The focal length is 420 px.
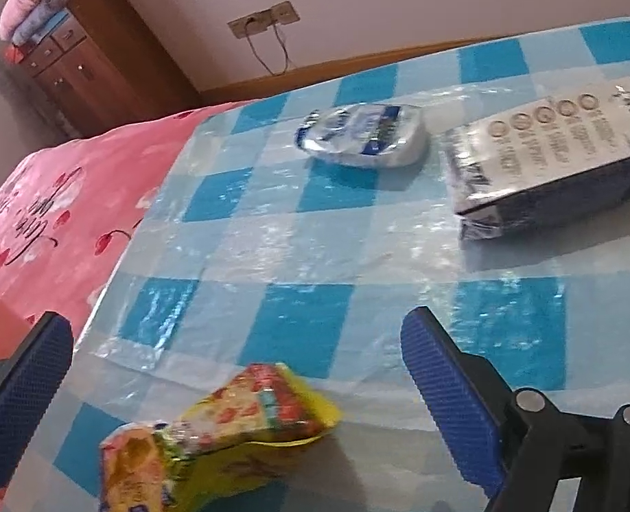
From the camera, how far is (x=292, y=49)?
5.211 ft

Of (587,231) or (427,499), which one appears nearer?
(427,499)

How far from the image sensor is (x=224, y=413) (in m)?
0.172

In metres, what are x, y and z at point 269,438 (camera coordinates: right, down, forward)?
(-0.015, 0.071, 0.153)

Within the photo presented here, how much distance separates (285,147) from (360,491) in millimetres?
265

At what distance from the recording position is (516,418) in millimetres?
75

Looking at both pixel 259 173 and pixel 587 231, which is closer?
pixel 587 231

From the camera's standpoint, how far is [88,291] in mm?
570

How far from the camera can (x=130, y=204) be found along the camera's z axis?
65.8 cm

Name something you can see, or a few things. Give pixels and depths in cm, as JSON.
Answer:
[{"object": "small white-and-blue pouch", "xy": [365, 136], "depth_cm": 26.9}, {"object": "crumpled yellow-and-red wrapper", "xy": [259, 421], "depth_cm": 16.0}]

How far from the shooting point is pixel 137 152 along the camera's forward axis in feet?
2.506

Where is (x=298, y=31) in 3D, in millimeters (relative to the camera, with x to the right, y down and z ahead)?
(-42, -872, 1496)

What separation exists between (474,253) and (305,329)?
9.8cm

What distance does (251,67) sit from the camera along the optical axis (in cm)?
175.6

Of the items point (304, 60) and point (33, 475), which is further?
point (304, 60)

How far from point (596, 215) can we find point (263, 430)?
18.8 cm

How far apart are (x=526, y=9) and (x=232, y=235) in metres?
1.290

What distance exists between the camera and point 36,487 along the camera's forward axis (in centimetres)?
21.8
